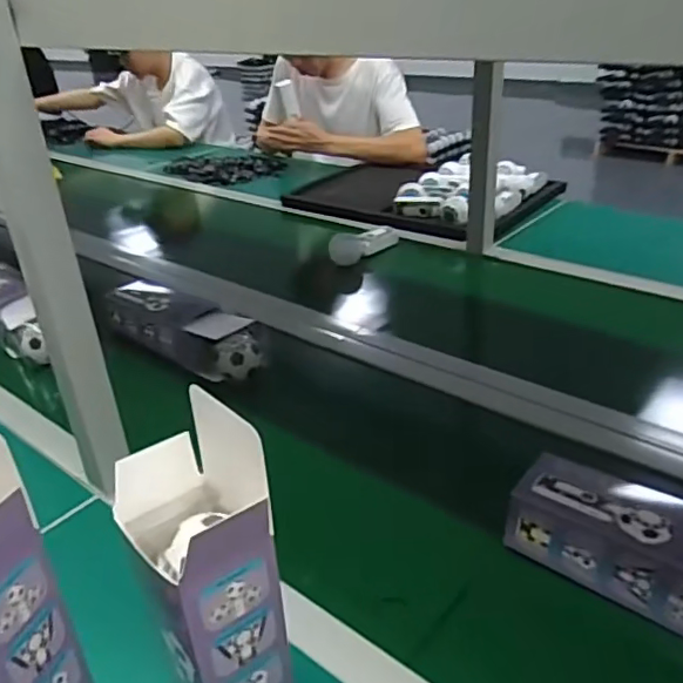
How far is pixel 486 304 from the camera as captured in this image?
1227 mm

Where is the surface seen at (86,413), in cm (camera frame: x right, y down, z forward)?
(-25.3, 7.1, 64.9)

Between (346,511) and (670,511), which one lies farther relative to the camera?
(346,511)

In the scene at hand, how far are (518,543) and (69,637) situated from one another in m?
0.38

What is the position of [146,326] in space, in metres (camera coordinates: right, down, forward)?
(-0.292, -0.022, 0.979)

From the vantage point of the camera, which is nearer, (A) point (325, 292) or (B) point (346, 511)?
(B) point (346, 511)

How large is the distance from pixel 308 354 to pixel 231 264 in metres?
1.26

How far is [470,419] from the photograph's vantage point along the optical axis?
906 mm

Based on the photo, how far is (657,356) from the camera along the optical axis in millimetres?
2008

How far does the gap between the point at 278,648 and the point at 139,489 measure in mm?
147

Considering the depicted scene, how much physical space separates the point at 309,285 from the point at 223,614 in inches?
59.52

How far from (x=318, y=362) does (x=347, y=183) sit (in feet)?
2.38

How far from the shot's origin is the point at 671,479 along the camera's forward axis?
2.414ft

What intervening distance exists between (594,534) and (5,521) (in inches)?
17.85

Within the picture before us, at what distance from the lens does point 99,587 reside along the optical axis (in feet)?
2.09

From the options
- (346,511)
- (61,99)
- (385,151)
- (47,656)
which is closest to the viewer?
(47,656)

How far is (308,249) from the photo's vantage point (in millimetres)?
1853

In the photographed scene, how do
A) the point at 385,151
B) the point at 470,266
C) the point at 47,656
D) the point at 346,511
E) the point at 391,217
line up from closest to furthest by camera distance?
the point at 47,656, the point at 346,511, the point at 470,266, the point at 391,217, the point at 385,151

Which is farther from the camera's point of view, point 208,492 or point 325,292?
point 325,292

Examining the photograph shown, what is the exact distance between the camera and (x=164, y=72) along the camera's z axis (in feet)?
7.39

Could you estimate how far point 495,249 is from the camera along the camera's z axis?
1248 mm

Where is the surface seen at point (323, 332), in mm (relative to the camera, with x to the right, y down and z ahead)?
(-28, -13, 1002)

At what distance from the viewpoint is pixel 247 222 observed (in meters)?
2.05
